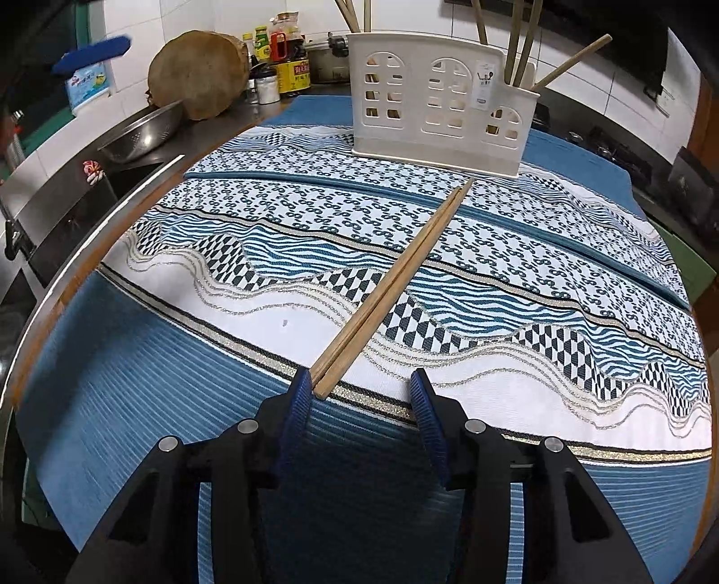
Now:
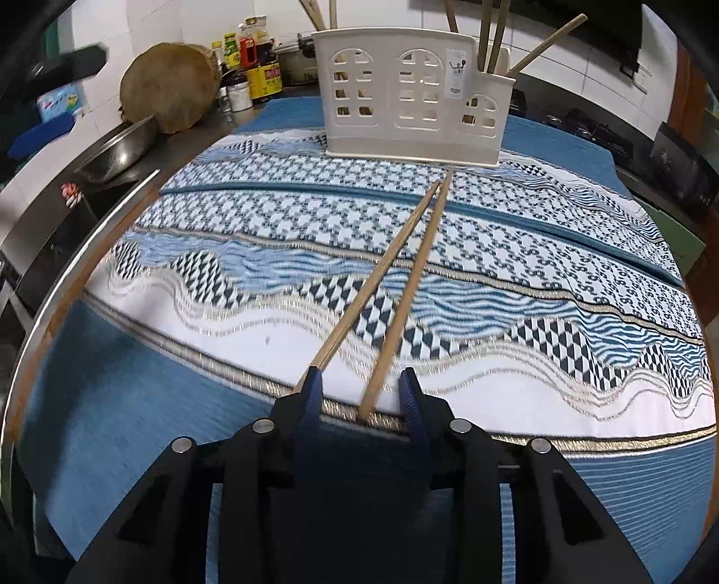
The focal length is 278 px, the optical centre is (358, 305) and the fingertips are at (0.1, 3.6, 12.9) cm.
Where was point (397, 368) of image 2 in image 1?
[408, 359]
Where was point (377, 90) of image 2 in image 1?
[406, 95]
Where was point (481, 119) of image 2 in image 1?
[504, 130]
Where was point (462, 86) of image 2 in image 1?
[488, 98]
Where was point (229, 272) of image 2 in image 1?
[251, 256]
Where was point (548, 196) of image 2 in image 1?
[563, 210]
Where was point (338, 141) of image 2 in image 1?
[364, 141]
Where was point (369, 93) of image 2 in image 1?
[398, 97]
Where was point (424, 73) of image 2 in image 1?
[453, 82]
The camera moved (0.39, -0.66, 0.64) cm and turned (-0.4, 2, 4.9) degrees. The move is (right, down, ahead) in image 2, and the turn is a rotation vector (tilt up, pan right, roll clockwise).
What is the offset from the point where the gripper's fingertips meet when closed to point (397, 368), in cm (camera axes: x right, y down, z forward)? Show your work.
In image 1: (408, 359)
Lens distortion: small
Corrected for the turn = (408, 359) rotated by (0.4, -2, -4.9) degrees = (402, 353)
Parallax in y = 353 − 368 = -15 px
Pixels from centre = 353 − 305 = 48 px
Depth = (focal length × move down − pixels from centre × move ahead) / parallax = (278 × (-0.66) − 48 × 0.64) / (-15) = (-183.48 − 30.72) / (-15) = -214.2 / (-15) = 14.3 cm
Right of the camera = (x − centre x) × depth / focal length = (397 − 358) × 14.3 / 278 = 2.0 cm
Down from the camera = (y − centre y) × depth / focal length = (368 − 305) × 14.3 / 278 = 3.2 cm
From the fingertips = (right, down, depth) − fingertips = (2.0, 3.2, 14.3) − (0.1, 3.6, 12.9) = (1.9, -0.4, 1.4) cm
Would closing now pinch that exact spot? maybe
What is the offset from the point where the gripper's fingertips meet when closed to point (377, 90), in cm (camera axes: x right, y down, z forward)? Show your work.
In image 1: (406, 95)
Lens distortion: too large to triangulate
Estimated depth ≈ 19.8 cm
Right of the camera ≈ 1.8 cm
Down from the camera ≈ -19.8 cm
From the fingertips = (right, down, depth) − fingertips = (1.8, -19.8, 19.8) − (0.1, 3.6, 12.9) = (1.7, -23.4, 6.9) cm
Would closing now pinch that exact spot? no
